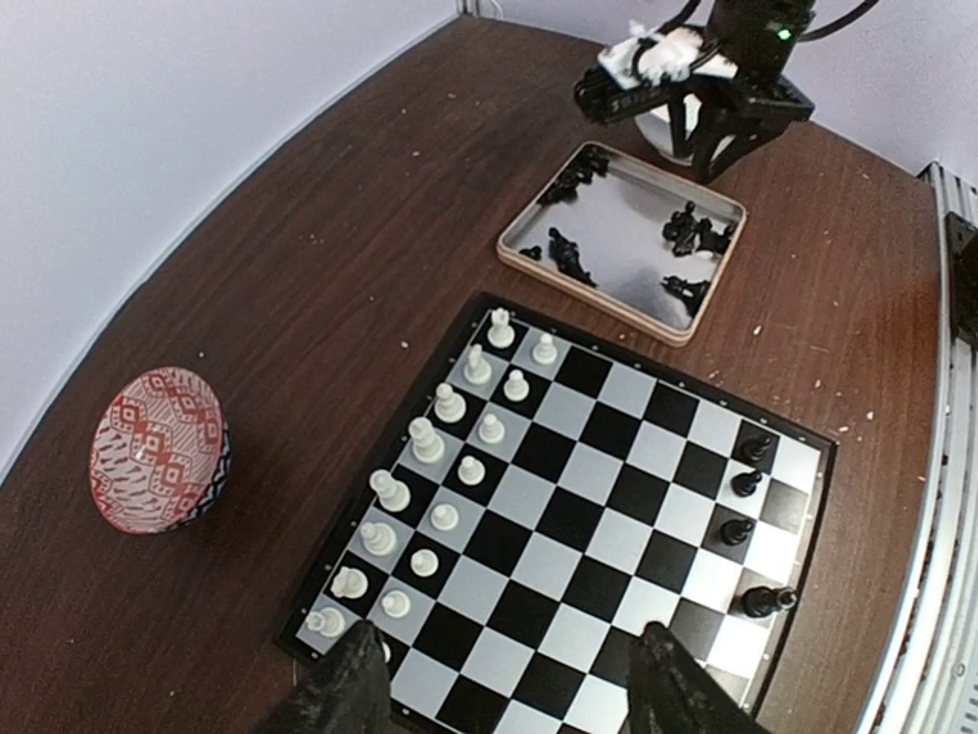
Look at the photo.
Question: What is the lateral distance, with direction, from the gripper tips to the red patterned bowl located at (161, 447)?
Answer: I'd say 26.0 cm left.

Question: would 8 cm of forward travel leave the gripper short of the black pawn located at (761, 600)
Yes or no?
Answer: yes

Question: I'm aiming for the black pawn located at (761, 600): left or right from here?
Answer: Looks like right.

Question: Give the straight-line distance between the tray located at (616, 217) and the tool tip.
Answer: About 39.9 cm straight-line.

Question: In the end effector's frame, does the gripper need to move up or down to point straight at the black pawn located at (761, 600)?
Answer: It's down.

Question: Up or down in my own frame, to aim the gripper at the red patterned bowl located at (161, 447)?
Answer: Go down.

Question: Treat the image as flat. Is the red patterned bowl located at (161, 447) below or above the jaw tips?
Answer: In the image, the red patterned bowl located at (161, 447) is above the jaw tips.

